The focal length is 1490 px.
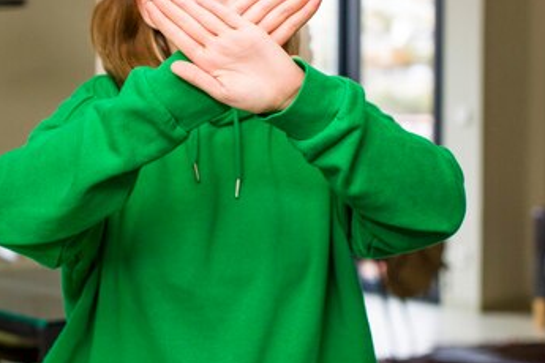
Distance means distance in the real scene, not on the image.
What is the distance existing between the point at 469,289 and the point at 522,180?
741 mm

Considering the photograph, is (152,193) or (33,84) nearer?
(152,193)

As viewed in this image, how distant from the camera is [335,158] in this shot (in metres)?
1.57

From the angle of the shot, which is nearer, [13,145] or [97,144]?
[97,144]

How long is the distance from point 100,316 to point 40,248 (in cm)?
13

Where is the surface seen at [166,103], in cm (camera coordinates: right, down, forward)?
(-11, -8, 153)

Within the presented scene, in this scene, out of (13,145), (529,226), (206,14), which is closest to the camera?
(206,14)

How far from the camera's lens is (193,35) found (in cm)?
154

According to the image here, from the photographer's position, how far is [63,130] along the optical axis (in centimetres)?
160

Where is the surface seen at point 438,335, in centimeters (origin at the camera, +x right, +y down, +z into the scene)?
(86, 80, 783)

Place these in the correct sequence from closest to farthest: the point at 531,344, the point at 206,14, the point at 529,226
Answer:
the point at 206,14, the point at 531,344, the point at 529,226

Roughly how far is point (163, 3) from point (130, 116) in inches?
5.0

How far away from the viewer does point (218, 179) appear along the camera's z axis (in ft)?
5.63

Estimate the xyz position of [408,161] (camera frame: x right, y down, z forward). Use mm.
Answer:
(148, -22, 1634)

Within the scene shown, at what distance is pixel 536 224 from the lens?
8.13 meters

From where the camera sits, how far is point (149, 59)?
1785mm

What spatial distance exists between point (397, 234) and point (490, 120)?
7166 mm

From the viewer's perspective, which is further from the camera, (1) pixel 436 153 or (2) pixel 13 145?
(2) pixel 13 145

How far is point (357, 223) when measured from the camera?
69.5 inches

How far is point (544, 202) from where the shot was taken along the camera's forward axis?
9036mm

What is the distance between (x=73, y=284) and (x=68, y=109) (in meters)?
0.22

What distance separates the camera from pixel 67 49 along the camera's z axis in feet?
25.6

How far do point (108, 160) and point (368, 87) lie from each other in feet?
26.5
